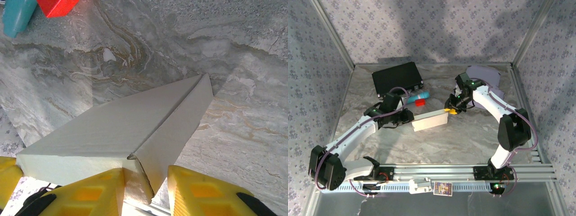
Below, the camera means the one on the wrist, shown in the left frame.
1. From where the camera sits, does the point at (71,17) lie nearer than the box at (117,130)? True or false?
False
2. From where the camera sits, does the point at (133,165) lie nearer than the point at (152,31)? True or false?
True
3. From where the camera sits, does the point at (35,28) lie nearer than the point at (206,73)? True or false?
False
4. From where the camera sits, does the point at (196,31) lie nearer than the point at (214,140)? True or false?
True
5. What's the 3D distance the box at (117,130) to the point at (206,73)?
0.107 metres
